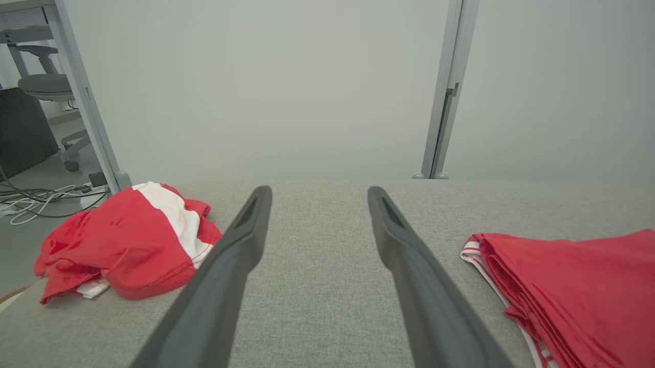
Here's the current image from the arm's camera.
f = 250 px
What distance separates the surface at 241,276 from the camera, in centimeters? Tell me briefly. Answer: 7.2 centimetres, roughly.
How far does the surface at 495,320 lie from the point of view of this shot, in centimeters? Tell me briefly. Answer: That's 20.6 centimetres.
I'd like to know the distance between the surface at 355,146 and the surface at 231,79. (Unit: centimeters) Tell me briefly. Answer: About 38.9 centimetres, straight-line.
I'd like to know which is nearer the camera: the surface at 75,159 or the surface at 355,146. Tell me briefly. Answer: It's the surface at 355,146.
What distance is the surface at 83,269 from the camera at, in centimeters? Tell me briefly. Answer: Close to 23.8 centimetres.
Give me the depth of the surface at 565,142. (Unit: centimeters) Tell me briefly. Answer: Close to 69.8 centimetres.
